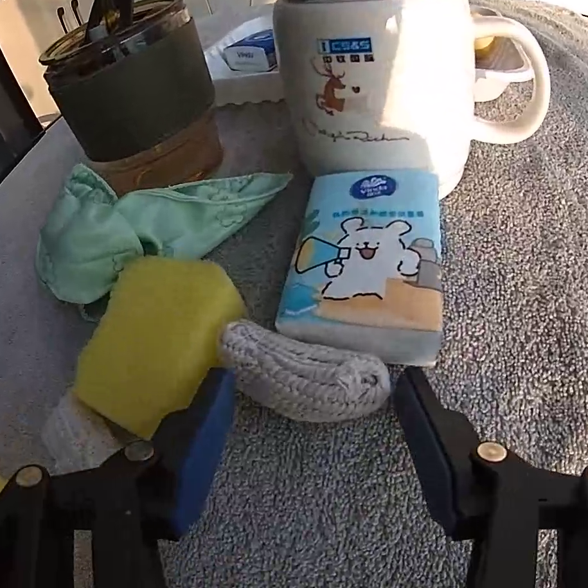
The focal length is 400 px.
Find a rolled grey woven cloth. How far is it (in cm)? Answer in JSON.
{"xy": [305, 377], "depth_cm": 11.0}
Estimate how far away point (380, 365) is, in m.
0.11
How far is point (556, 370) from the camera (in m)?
0.12
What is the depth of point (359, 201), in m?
0.15
